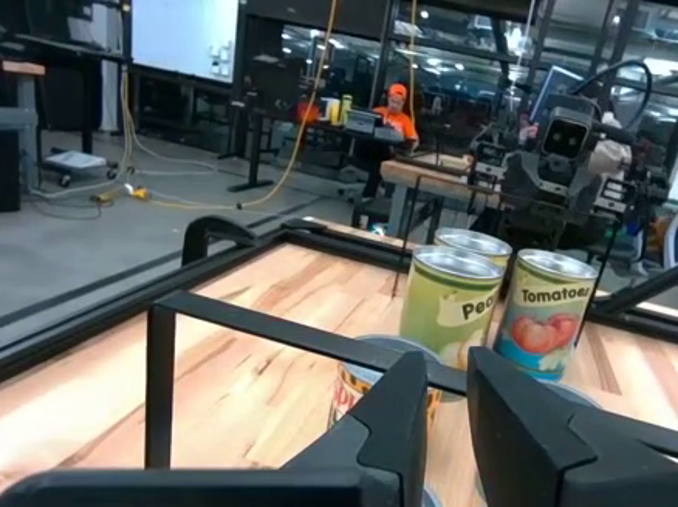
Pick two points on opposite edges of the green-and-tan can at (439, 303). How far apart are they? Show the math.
Real size ≈ 6.2 cm
Edges: (406, 296), (490, 316)
Size in the image = √((490 - 406)² + (316 - 296)²) = 86 px
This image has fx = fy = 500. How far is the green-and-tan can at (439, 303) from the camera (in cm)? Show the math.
Depth = focal length · real size / size in the image = 500 · 6.2 / 86 = 36.0 cm
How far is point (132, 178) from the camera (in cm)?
416.1
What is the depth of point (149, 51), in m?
4.315
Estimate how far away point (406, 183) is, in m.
1.979
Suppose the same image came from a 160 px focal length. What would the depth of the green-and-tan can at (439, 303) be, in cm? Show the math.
Depth = focal length · real size / size in the image = 160 · 6.2 / 86 = 11.5 cm
